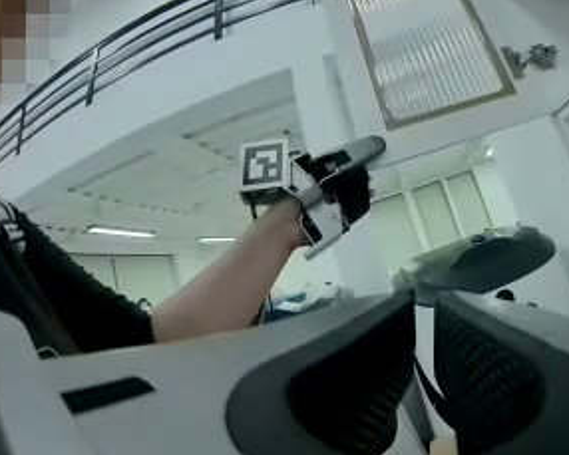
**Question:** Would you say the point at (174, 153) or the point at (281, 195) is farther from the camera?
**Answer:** The point at (174, 153)

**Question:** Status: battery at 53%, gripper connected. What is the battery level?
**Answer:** The battery is at 53%.

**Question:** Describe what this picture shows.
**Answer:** A person's arm with a device strapped to the hand reaches up inside a bright white room, with dark and grey gripper parts in the foreground and a railing overhead.

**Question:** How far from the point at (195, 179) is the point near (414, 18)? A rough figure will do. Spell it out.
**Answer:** Four hundred centimetres

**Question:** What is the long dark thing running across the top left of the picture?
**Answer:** It is a metal railing.

